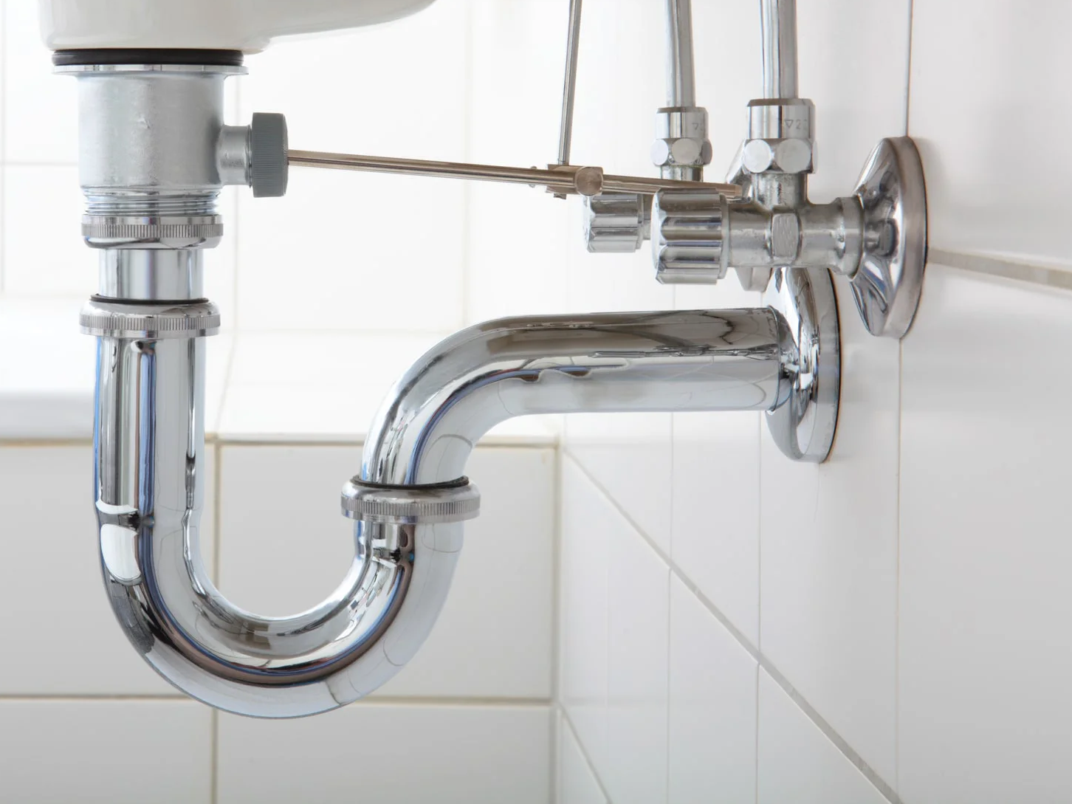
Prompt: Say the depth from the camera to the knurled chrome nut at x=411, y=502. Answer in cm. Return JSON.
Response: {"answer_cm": 67.6}

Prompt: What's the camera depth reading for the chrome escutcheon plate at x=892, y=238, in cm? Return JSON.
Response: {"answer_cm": 60.6}

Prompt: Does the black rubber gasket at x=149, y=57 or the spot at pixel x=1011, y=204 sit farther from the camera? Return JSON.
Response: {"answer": "black rubber gasket at x=149, y=57"}

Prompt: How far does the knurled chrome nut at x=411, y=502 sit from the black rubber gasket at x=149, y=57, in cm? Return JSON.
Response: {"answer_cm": 16.4}

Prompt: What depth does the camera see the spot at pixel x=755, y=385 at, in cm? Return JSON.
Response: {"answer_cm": 65.9}

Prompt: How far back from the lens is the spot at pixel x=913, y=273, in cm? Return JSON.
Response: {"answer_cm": 60.3}

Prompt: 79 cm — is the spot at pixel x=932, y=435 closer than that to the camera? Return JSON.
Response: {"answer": true}

